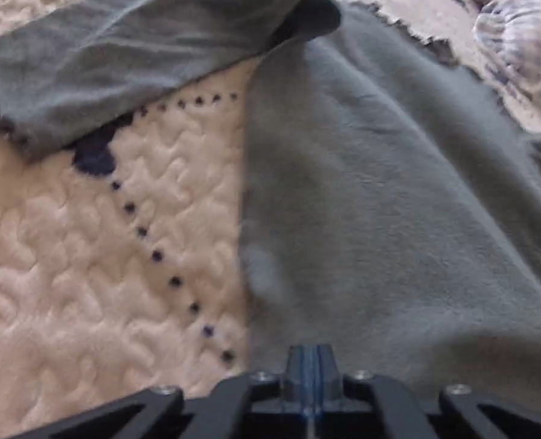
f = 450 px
Of point 165,207 and point 290,123, the one farther from the camera is point 290,123.
Point 278,193 and point 240,145 are 1.6 in apart.
The depth of point 240,145 is 11.0 in.
The vector from point 86,16 to point 165,207 has a length of 6.4 in.
A straight line from point 401,12 to point 290,123 would be 15.5 in long.
Point 372,13 has a depth from the camera of 18.5 in.
Weighing point 86,16 against point 401,12 for camera distance, the nearer is point 86,16.
